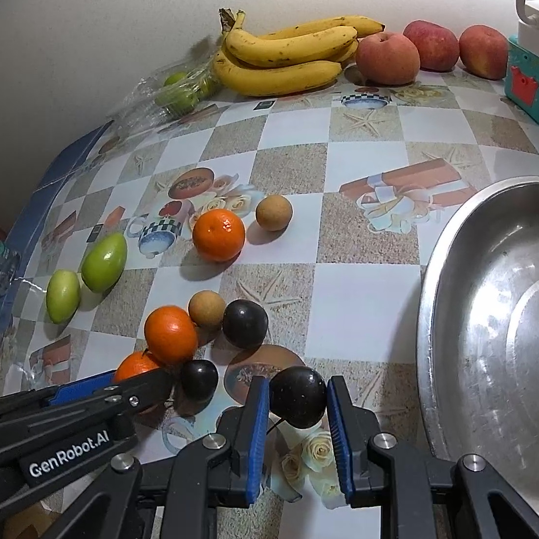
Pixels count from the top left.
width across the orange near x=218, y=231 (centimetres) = 3.6
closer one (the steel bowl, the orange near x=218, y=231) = steel bowl
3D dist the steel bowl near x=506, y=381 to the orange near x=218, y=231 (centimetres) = 19.8
